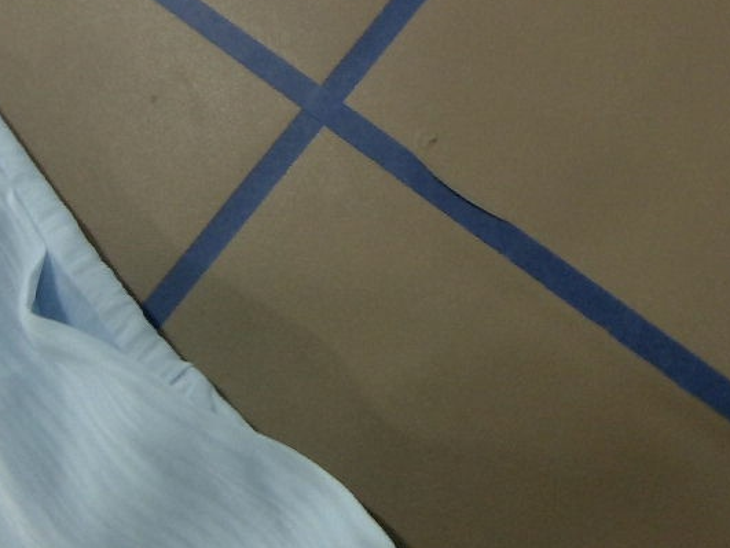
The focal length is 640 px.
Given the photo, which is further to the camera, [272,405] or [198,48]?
[198,48]

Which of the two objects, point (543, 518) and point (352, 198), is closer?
point (543, 518)

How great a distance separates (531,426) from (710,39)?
13.1 centimetres

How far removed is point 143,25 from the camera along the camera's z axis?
0.744 feet

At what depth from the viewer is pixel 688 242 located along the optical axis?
0.618 ft

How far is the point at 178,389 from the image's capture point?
0.187 m

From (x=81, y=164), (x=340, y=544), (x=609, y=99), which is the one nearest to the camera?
(x=340, y=544)

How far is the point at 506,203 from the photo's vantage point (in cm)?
19.7

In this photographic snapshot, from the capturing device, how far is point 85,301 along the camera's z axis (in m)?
0.195

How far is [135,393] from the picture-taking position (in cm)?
18.6

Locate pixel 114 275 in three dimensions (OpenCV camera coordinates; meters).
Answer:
(-0.083, 0.000, 0.209)

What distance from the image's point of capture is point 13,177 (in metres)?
0.209

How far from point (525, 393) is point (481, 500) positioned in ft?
0.108

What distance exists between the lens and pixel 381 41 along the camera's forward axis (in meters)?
0.213

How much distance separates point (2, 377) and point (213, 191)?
9.0 cm

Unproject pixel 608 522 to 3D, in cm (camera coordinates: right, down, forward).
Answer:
(6.7, 6.8, 17.9)

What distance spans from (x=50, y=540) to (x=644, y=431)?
177 millimetres

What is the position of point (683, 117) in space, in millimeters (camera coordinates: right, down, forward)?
(97, -48, 194)

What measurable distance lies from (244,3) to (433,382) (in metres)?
0.147

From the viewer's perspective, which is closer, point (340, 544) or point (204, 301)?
point (340, 544)

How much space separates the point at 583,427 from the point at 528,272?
0.153 feet

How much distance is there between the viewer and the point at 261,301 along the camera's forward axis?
0.665 ft

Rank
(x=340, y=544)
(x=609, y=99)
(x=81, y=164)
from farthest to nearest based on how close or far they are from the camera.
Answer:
(x=81, y=164) > (x=609, y=99) > (x=340, y=544)
